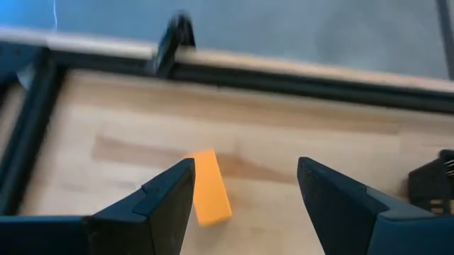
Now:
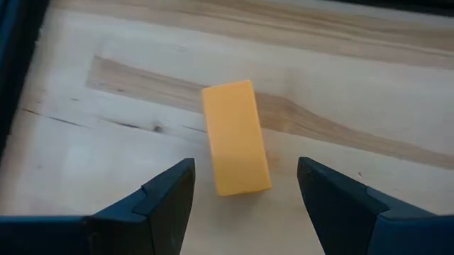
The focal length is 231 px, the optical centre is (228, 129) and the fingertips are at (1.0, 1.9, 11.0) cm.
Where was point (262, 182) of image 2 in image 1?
[226, 212]
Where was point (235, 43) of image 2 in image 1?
[200, 122]
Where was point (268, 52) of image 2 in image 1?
[222, 127]
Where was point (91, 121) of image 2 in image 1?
[96, 184]
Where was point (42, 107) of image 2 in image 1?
[52, 178]
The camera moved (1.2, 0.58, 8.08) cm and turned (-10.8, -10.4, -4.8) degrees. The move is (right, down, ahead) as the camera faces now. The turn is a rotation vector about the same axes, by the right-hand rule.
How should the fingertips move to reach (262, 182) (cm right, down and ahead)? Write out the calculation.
In image 1: (226, 212)
Lens distortion: small
Without the rotation = (226, 212) rotated by (10.8, 10.4, 4.8) degrees = (263, 167)
Shift in y = 167 - 182 = -15 px
Pixels from centre = 167 - 129 = 38 px
Depth = (focal length * move down - pixels from centre * move ahead) / shift = (231 * 0.58 - 38 * 8.08) / (-15) = (133.98 - 307.04) / (-15) = -173.06 / (-15) = 11.5 cm
Right of the camera = (x - centre x) * depth / focal length = (262 - 228) * 11.5 / 231 = 1.7 cm
Down from the camera = (y - centre y) * depth / focal length = (182 - 129) * 11.5 / 231 = 2.6 cm
From the fingertips = (right, down, depth) - fingertips = (1.7, 2.6, 11.5) - (1.0, 1.9, 11.0) = (0.7, 0.7, 0.5) cm
Between the fingers? yes
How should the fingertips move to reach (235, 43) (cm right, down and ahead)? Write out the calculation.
In image 1: (200, 122)
Lens distortion: small
Without the rotation = (200, 122) rotated by (10.8, 10.4, 4.8) degrees = (245, 77)
Shift in y = 77 - 43 = 34 px
Pixels from centre = 77 - 129 = -52 px
Depth = (focal length * move down - pixels from centre * move ahead) / shift = (231 * 0.58 - (-52) * 8.08) / 34 = (133.98 - (-420.16)) / 34 = 554.14 / 34 = 16.3 cm
Right of the camera = (x - centre x) * depth / focal length = (235 - 228) * 16.3 / 231 = 0.5 cm
Down from the camera = (y - centre y) * depth / focal length = (43 - 129) * 16.3 / 231 = -6.1 cm
From the fingertips = (right, down, depth) - fingertips = (0.5, -6.1, 16.3) - (1.0, 1.9, 11.0) = (-0.5, -8.0, 5.3) cm
Between the fingers? no
